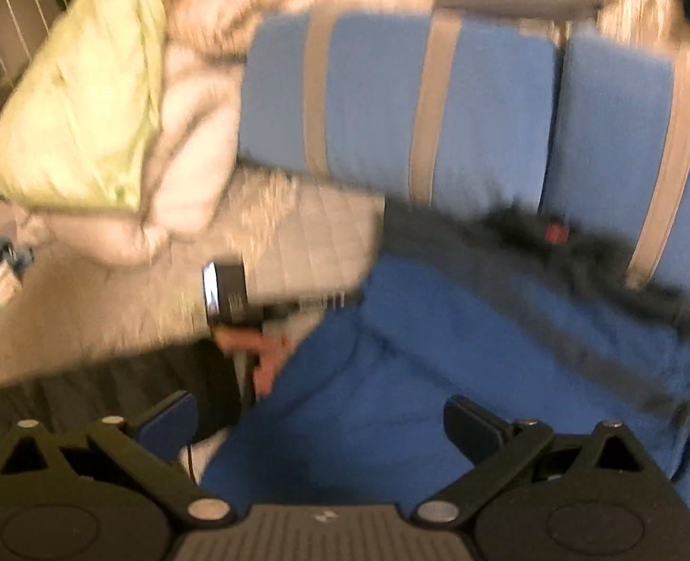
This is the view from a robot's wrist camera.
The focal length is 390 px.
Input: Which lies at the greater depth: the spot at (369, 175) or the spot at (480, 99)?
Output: the spot at (369, 175)
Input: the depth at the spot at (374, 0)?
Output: 764mm
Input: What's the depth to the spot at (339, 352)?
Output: 474mm
